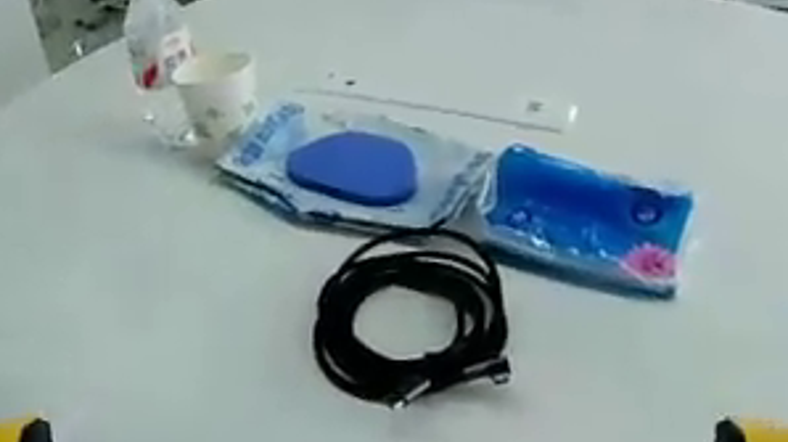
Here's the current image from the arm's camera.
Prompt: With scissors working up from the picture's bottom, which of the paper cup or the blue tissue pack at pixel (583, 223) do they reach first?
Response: The blue tissue pack

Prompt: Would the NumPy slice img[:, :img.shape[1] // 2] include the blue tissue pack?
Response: No

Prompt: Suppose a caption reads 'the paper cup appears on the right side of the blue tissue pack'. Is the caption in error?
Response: Yes

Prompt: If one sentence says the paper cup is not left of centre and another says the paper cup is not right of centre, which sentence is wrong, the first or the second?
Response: The first

